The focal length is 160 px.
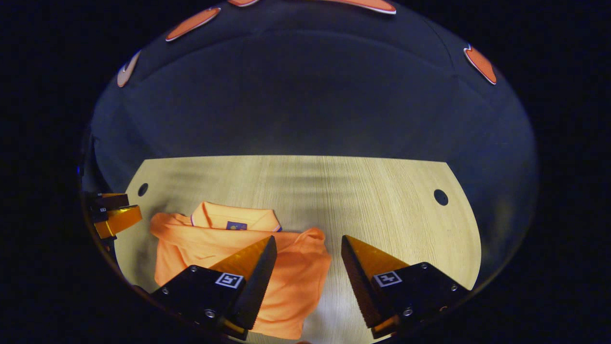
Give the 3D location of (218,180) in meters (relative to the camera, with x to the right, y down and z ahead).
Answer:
(-0.191, 0.021, 0.304)

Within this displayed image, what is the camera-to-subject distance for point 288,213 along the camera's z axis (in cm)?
25.5

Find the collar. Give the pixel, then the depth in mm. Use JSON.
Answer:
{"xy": [234, 222], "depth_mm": 229}

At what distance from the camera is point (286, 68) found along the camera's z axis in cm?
18.1

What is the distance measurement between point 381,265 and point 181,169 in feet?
1.55

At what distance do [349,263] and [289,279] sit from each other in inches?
4.50

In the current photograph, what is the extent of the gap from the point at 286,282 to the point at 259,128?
0.31 meters

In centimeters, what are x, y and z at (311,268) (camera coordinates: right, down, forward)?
(0.9, 15.5, 18.0)

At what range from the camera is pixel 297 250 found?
0.20 metres

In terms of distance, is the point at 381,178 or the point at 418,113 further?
the point at 381,178

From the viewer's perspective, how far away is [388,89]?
0.20 m

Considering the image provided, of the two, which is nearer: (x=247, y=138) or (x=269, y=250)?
(x=269, y=250)

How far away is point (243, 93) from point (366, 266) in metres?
0.30

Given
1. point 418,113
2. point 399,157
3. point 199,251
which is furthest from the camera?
point 399,157

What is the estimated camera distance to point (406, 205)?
0.26 meters

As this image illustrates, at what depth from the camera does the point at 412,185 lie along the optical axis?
30.1cm

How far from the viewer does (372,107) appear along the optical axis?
0.24 meters

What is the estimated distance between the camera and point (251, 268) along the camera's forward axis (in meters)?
0.08
